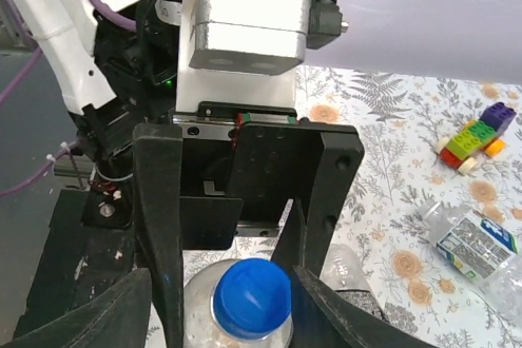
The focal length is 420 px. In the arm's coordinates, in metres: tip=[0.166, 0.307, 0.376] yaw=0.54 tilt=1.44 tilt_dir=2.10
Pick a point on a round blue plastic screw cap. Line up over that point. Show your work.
Round blue plastic screw cap: at (251, 298)
Spot straight below the gripper: (220, 288)
Error right in the picture: about 0.011 m
Error up in the picture: about -0.004 m
Picture right, in the arm's axes = (cos(yaw), sin(yaw)) = (cos(0.54), sin(0.54)) = (0.858, 0.514)
Picture up, in the arm's axes = (-sin(yaw), cos(yaw)) = (-0.514, 0.858)
Move = error right * picture right + error up * picture up = 0.011 * (0.858, 0.514) + (-0.004) * (-0.514, 0.858) = (0.011, 0.002) m
Goal = tip + move = (0.166, 0.307) + (0.011, 0.002) = (0.177, 0.309) m
Distance to move = sqrt(0.011^2 + 0.002^2) = 0.011 m
Lined up to begin with (within 0.02 m)? 0.011 < 0.02, so yes
